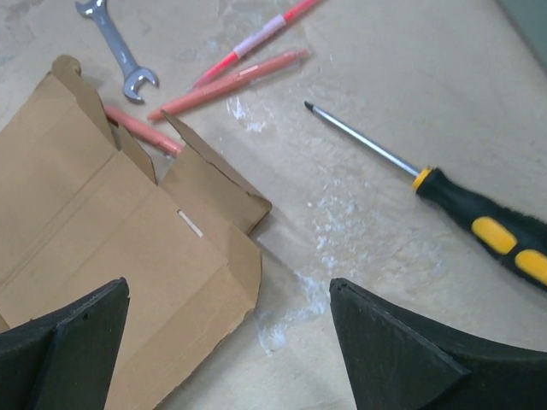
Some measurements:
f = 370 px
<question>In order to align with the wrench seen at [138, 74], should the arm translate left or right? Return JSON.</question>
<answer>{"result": "left"}</answer>
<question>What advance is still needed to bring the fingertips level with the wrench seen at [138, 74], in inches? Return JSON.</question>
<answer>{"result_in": 9.6}</answer>
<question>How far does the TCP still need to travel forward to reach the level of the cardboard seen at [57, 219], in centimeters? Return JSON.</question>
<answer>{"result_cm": 14.0}</answer>
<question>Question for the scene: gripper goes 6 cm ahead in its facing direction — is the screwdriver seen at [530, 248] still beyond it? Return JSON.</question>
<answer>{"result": false}</answer>
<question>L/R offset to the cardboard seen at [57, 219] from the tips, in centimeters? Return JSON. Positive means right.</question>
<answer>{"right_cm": -15.7}</answer>
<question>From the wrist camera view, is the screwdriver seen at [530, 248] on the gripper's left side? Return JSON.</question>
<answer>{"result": false}</answer>
